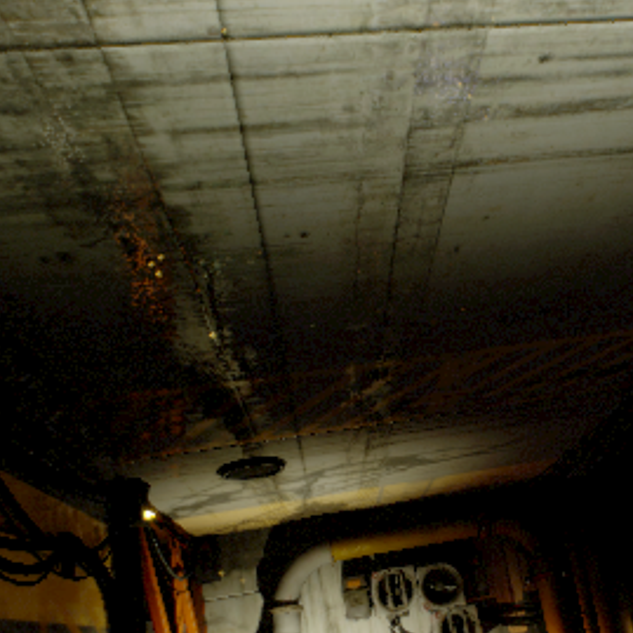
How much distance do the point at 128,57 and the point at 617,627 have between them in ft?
41.4

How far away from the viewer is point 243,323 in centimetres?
581

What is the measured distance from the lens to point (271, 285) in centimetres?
531

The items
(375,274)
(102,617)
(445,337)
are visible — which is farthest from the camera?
(102,617)

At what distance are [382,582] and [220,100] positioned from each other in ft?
37.2

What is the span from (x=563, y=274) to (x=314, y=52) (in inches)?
120

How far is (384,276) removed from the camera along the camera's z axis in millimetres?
5373

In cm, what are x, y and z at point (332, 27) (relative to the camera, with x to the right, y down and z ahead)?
(10, -116, 331)

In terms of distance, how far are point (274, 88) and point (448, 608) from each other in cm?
1164

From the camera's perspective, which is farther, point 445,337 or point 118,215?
point 445,337

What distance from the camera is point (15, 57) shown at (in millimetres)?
3345

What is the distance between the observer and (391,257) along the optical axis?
202 inches

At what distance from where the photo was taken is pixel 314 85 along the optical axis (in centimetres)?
361

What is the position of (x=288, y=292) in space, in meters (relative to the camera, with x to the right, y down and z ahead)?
(-0.15, -0.13, 5.44)

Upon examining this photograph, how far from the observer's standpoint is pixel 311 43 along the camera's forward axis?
3.38 m

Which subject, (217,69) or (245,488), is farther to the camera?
(245,488)

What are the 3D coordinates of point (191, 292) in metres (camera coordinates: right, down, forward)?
(-0.77, -0.12, 5.28)

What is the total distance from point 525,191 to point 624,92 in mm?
890

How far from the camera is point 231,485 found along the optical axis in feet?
34.9

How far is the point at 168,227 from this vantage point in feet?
14.9

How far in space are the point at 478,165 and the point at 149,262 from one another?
205 cm

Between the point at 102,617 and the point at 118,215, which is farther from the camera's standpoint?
the point at 102,617

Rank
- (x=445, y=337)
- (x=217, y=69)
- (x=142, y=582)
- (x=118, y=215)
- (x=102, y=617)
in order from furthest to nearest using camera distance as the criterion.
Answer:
(x=142, y=582) → (x=102, y=617) → (x=445, y=337) → (x=118, y=215) → (x=217, y=69)
